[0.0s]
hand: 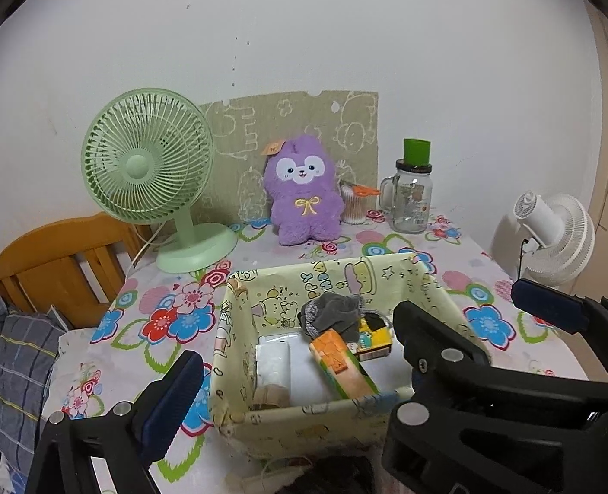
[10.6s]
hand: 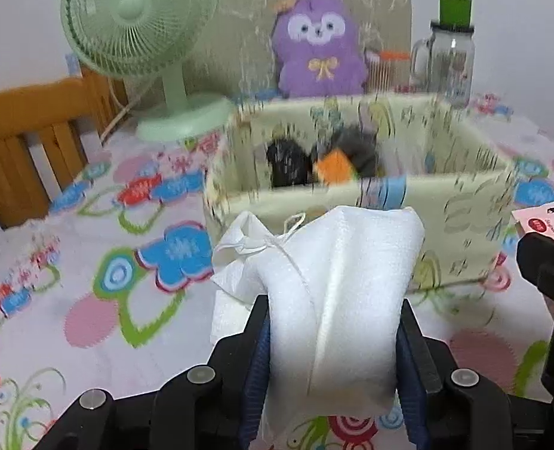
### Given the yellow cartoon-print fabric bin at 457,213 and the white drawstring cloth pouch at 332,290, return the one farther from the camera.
the yellow cartoon-print fabric bin

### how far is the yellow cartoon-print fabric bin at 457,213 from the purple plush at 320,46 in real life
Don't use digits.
forty-one centimetres

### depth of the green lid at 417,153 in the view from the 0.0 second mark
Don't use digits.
forty-four centimetres

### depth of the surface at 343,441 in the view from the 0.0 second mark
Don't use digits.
fifteen centimetres

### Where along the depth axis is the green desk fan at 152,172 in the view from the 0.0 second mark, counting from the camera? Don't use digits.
thirty-two centimetres

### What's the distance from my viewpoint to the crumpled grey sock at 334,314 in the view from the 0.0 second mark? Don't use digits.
twenty-two centimetres

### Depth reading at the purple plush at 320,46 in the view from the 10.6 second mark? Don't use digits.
fifty-one centimetres

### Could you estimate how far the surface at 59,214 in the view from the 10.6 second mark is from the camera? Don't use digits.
forty-one centimetres

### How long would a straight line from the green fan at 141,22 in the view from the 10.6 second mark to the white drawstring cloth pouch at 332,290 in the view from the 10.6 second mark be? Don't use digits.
forty-three centimetres

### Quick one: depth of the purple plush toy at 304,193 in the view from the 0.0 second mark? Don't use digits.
forty-seven centimetres

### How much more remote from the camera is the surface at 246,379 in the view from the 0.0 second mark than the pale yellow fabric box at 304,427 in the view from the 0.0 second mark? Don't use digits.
seven centimetres

